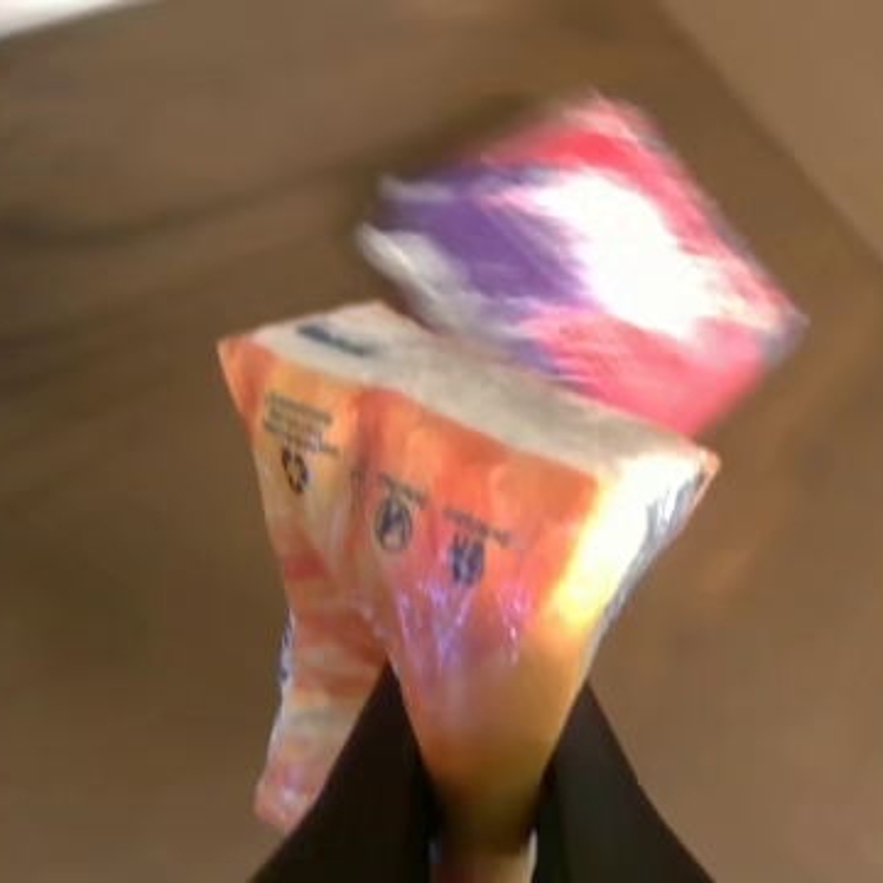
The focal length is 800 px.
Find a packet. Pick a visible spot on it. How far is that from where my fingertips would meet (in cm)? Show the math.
Where the fingertips would meet: pixel (471, 730), depth ~ 9.5 cm
Packet: pixel (560, 248), depth ~ 29.1 cm
Forward = object depth - fingertip depth = 29.1 - 9.5 = 19.6 cm
Right of the fingertips ~ 3.2 cm
Down from the fingertips ~ -10.4 cm
Distance = sqrt(forward**2 + right**2 + down**2) = sqrt(19.6**2 + 3.2**2 + (-10.4)**2) = 22.4 cm
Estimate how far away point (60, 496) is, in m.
0.26
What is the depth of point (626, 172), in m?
0.32
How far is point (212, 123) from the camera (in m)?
0.33
